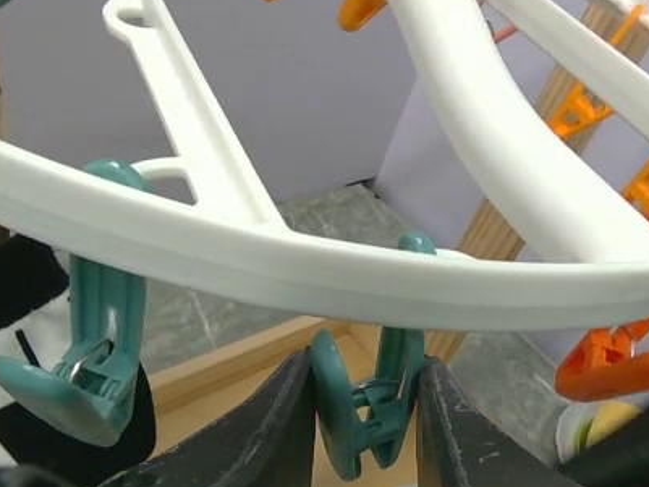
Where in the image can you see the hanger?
[415,280]

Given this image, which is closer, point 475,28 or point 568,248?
point 568,248

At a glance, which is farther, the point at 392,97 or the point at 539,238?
the point at 392,97

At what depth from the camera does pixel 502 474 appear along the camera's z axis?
0.076 metres

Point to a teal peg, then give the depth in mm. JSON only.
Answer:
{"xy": [364, 416], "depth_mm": 140}

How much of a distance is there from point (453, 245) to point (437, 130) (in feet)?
0.552

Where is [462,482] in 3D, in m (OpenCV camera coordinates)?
(0.016, 0.029, 0.073)

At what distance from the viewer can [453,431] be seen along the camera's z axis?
0.304ft

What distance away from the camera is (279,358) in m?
0.662

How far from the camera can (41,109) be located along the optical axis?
0.621 m

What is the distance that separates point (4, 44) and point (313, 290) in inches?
21.93

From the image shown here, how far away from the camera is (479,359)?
2.507ft

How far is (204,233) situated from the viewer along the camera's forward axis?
0.103m

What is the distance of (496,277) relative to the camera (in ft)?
0.358

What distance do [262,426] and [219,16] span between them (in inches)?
24.42

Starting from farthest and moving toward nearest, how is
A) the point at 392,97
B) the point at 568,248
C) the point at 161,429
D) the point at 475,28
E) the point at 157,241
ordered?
the point at 392,97
the point at 161,429
the point at 475,28
the point at 568,248
the point at 157,241

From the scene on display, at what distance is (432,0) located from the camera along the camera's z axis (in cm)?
17.6

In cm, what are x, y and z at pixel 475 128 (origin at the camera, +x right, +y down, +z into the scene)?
(3.8, -2.9, 15.9)

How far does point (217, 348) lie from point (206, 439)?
0.589 m
